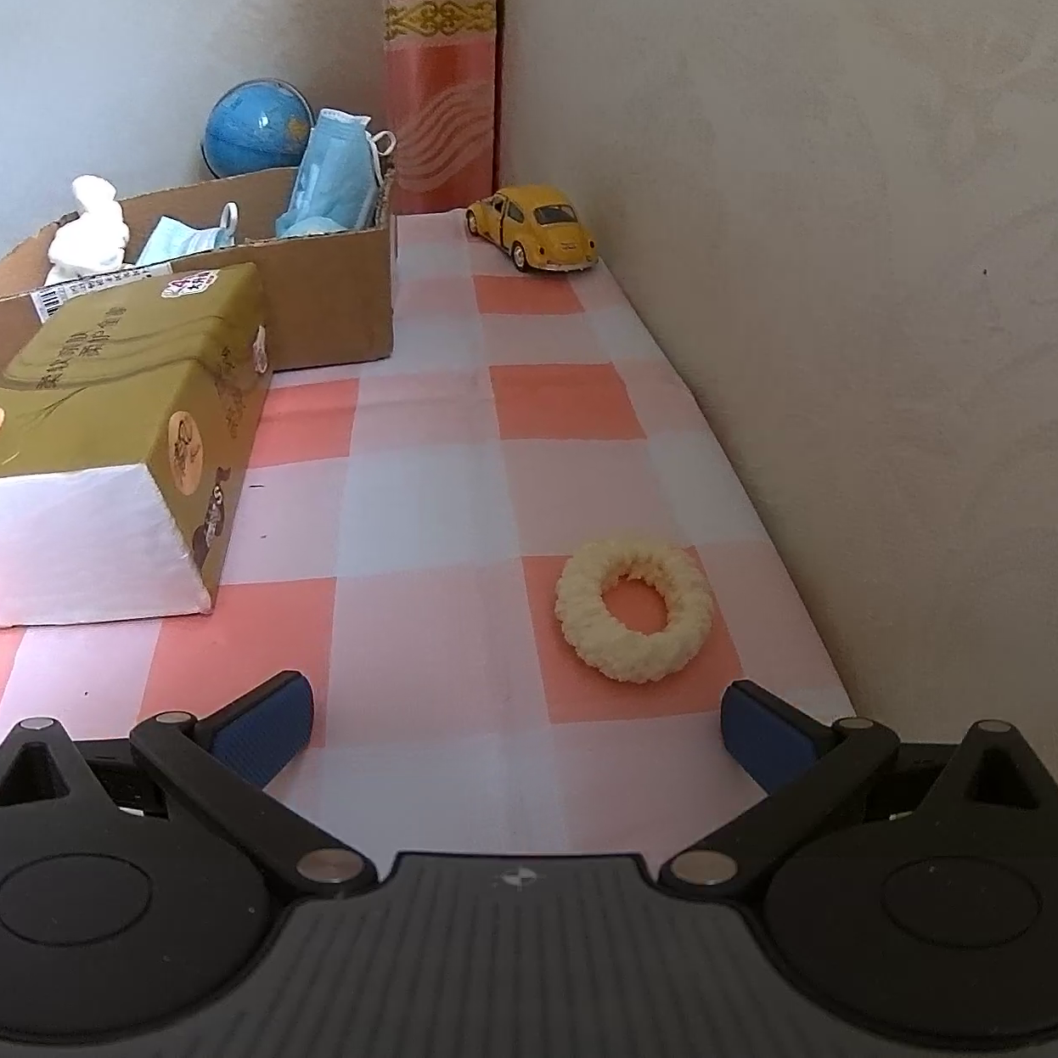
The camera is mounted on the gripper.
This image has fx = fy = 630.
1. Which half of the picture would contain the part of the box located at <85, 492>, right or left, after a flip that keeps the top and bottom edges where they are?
right
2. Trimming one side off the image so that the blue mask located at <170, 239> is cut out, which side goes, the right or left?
left
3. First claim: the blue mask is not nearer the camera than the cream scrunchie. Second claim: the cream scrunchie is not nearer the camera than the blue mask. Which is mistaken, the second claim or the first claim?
the second claim
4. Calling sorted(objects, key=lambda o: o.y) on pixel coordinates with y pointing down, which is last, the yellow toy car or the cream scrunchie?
the cream scrunchie
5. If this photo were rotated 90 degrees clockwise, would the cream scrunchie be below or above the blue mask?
below
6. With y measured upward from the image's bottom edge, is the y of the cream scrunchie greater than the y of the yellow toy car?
no
